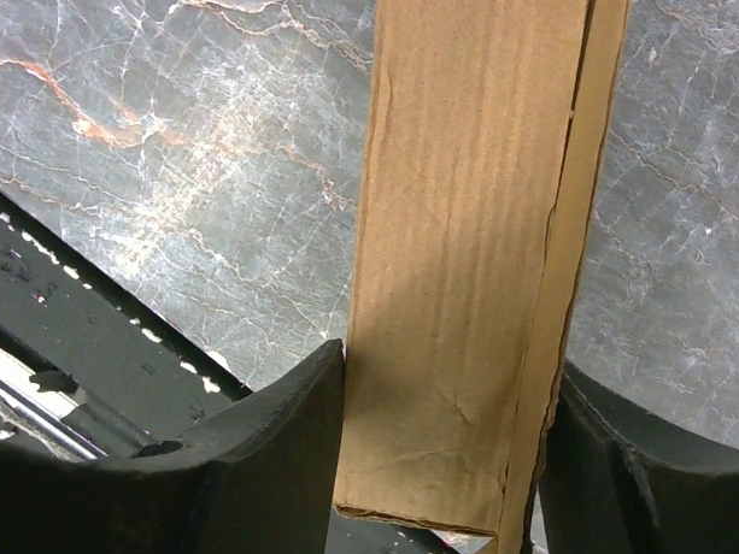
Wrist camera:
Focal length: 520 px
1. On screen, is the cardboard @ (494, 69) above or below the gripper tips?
above
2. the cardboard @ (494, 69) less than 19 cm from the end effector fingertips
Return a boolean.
true
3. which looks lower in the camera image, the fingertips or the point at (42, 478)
the point at (42, 478)
